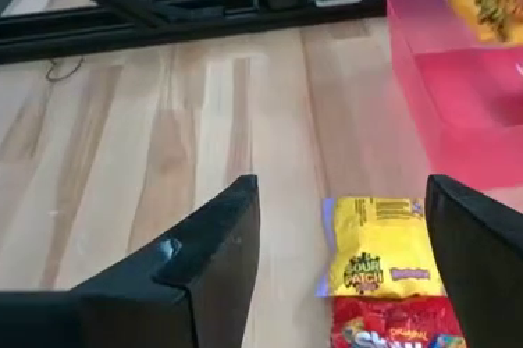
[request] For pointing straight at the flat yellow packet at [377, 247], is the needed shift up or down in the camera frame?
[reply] down
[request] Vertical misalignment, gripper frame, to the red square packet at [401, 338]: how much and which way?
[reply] 12.9 centimetres down
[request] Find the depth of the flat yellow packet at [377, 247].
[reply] 27.1 centimetres
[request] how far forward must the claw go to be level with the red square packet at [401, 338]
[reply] 8.2 centimetres
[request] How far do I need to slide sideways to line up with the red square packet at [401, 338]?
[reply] 3.5 centimetres to the right
